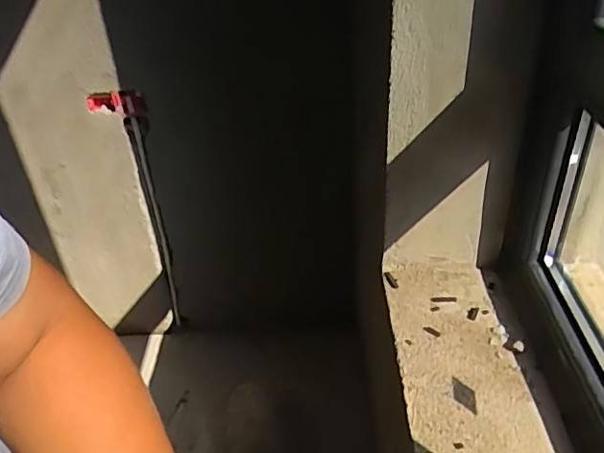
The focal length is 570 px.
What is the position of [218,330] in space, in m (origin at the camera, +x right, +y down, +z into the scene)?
(-0.277, 0.346, 1.901)

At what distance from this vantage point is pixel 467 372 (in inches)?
32.94

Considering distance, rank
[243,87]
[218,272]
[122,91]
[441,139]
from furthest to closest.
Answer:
1. [218,272]
2. [122,91]
3. [243,87]
4. [441,139]

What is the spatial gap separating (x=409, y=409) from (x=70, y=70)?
1122 mm

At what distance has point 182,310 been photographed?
192.9 cm

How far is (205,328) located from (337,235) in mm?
748

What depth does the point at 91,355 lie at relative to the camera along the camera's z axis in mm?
375

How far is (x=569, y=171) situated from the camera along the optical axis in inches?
34.47

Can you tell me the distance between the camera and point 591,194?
0.93m

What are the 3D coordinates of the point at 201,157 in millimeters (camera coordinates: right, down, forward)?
(-271, -185, 1539)

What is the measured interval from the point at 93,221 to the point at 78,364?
52.17 inches

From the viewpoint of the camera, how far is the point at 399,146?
2.818 ft

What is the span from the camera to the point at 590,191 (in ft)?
3.02

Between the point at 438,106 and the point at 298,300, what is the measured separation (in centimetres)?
93.6

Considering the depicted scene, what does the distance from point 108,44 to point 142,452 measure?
123.0 cm

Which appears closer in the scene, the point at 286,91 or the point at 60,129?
the point at 286,91

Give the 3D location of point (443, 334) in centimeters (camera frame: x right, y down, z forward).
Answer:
(22.3, 17.1, 90.4)

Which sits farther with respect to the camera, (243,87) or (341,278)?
(341,278)

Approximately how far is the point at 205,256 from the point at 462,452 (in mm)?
1163

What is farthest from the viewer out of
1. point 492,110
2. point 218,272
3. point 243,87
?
point 218,272

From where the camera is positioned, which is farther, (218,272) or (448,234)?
(218,272)

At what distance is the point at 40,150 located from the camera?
148.2 centimetres

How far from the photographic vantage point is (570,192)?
2.971 ft
